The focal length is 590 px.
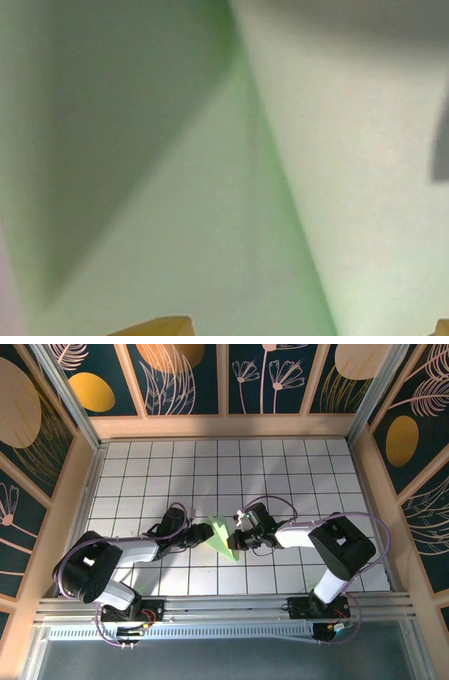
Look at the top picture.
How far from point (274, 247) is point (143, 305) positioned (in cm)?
3.7

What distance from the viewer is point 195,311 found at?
0.13m

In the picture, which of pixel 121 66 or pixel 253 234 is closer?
pixel 121 66

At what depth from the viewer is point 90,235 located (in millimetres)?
109

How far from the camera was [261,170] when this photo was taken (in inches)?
5.36

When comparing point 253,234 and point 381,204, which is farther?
point 253,234

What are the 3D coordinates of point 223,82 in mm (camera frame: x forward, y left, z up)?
(124, 0, 18)

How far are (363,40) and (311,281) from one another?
7.7cm

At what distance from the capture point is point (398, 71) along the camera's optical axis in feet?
0.32

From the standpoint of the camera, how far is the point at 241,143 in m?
0.13

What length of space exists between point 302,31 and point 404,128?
26 mm

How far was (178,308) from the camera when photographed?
12.5cm

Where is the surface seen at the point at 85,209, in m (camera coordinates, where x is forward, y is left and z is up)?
(0.107, 0.024, -0.007)

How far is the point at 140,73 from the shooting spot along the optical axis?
0.11m

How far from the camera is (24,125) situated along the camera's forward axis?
98 millimetres

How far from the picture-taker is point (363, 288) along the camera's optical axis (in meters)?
0.13

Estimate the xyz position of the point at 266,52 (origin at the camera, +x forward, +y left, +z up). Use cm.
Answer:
(10.6, -0.8, 2.1)

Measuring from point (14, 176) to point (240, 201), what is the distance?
5.1 centimetres

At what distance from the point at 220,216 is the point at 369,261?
3.3 cm

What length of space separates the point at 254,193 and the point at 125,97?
41 millimetres
